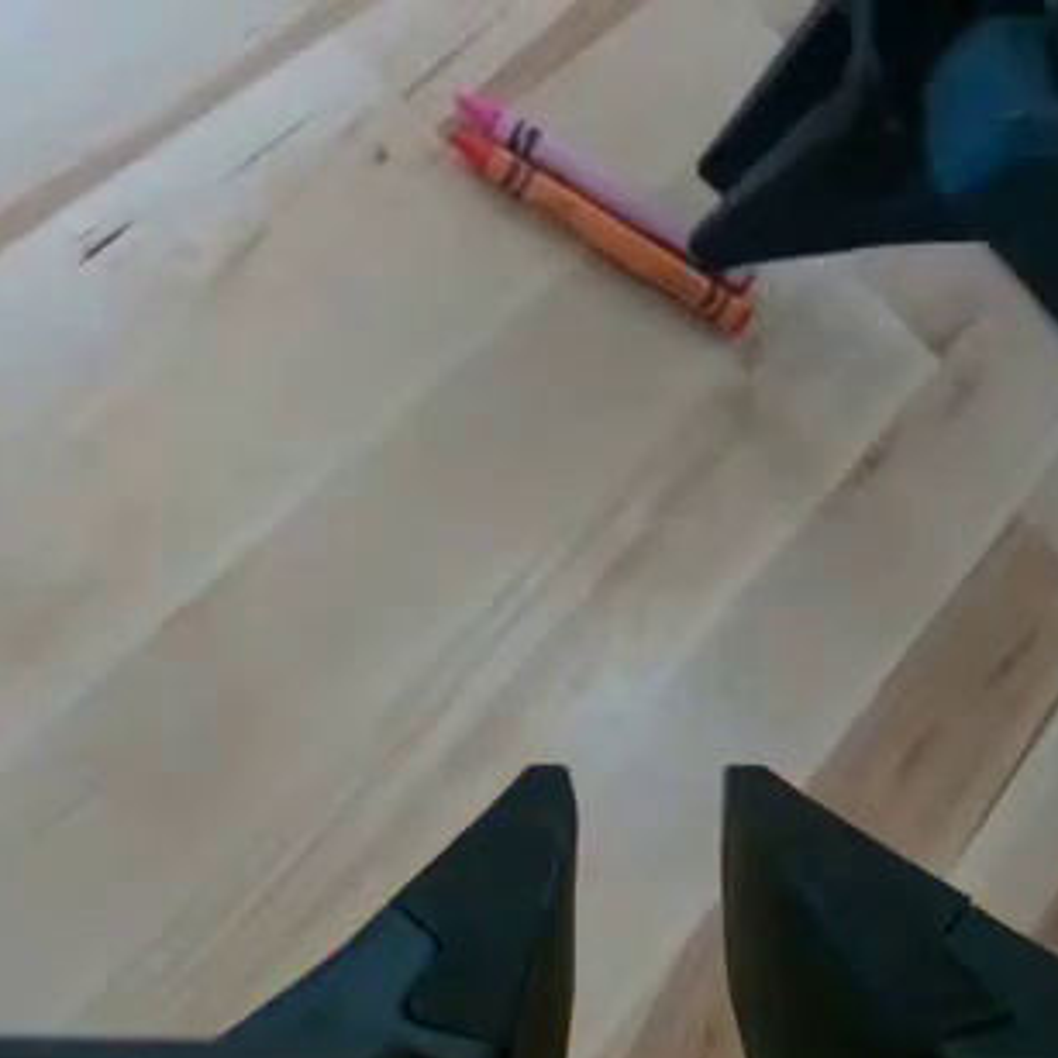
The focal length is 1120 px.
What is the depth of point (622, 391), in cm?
29.1
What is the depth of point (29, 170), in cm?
25.8
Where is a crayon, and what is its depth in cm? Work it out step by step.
Pixel: (622, 242)
Opposite edges: (453, 141), (747, 321)
Size in the image = sqrt((747 - 453)**2 + (321 - 141)**2) = 345 px
Actual size ~ 9.1 cm
Distance from the camera = focal length * actual size / size in the image = 1120 * 9.1 / 345 = 29.5 cm
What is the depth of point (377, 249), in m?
0.280
